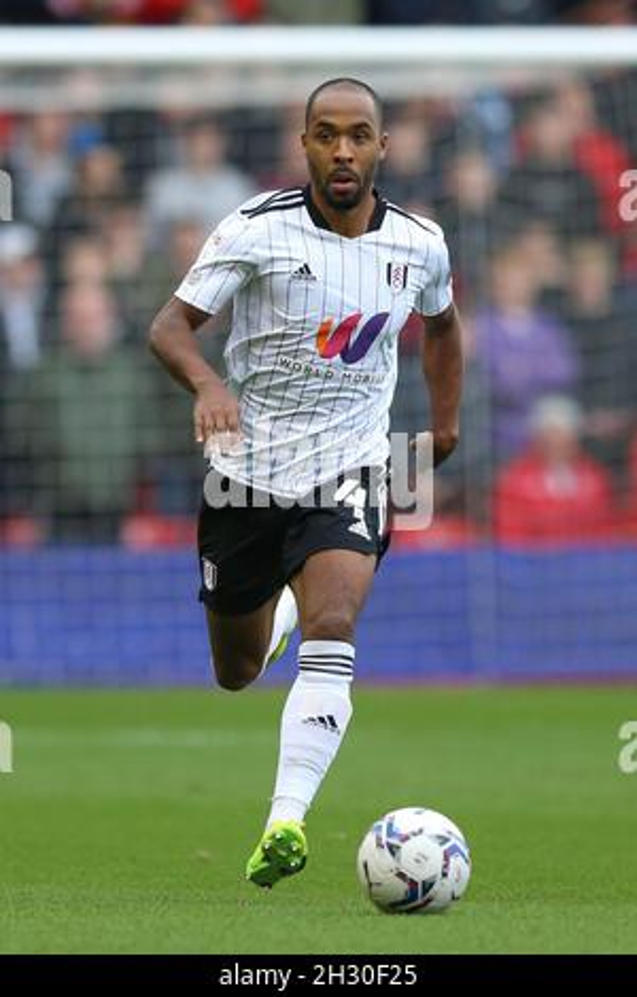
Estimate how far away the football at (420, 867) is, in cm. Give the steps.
Edge pixels: (356, 859), (471, 859)
Actual size ≈ 31.6 cm
Apparent size = 471 − 356 = 115 px
Focal length ≈ 2700 px
Depth = focal length × actual size / apparent size = 2700 × 31.6 / 115 = 741.9 cm
